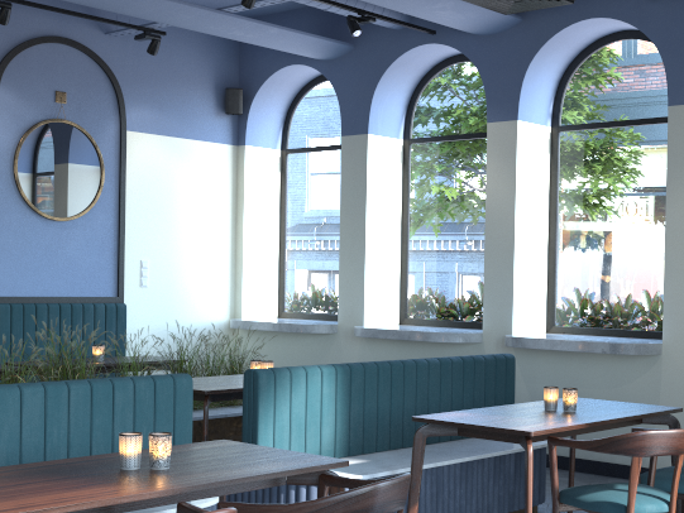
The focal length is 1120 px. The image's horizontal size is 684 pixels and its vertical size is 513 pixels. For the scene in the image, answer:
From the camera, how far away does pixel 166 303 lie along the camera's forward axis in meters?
10.4

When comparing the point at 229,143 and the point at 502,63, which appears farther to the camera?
the point at 229,143

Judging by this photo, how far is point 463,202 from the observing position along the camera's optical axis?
973 centimetres

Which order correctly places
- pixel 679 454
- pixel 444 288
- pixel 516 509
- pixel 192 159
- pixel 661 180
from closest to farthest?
1. pixel 679 454
2. pixel 516 509
3. pixel 661 180
4. pixel 444 288
5. pixel 192 159

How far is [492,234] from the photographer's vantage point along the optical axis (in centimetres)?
889

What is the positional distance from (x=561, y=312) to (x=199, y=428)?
3.17 meters

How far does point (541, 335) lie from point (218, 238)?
362 centimetres

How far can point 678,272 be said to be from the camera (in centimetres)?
775

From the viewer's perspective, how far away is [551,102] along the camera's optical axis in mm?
9063

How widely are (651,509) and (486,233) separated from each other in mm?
4354

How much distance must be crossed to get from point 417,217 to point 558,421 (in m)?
4.98

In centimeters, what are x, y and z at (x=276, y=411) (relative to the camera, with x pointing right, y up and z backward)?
(-33, -78, -562)

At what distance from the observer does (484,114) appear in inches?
378

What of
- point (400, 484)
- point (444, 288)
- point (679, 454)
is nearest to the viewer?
point (400, 484)

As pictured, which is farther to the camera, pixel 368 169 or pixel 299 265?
pixel 299 265

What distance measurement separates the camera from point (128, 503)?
3527 millimetres

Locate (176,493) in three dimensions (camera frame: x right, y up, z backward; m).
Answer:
(-0.51, -0.73, -3.47)

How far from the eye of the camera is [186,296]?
34.8 feet

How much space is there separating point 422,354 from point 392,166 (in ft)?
5.93

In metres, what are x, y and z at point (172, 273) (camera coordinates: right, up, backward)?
(-1.56, -0.16, -10.49)

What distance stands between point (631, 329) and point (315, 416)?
3631mm

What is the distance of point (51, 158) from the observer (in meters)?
9.57

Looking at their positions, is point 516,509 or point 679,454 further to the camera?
point 516,509
